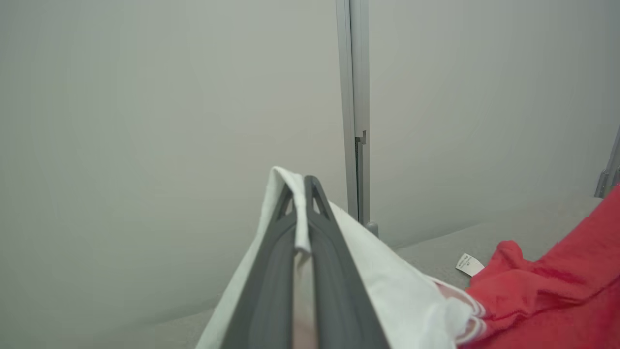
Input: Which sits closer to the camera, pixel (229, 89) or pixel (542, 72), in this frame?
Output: Pixel (229, 89).
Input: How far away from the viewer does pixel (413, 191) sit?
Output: 66.6 cm.
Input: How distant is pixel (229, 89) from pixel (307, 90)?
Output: 15.9 cm.
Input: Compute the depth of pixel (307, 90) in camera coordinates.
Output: 51.0 cm.
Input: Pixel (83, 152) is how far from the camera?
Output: 43.5 cm.
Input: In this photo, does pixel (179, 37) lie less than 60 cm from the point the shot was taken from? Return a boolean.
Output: True
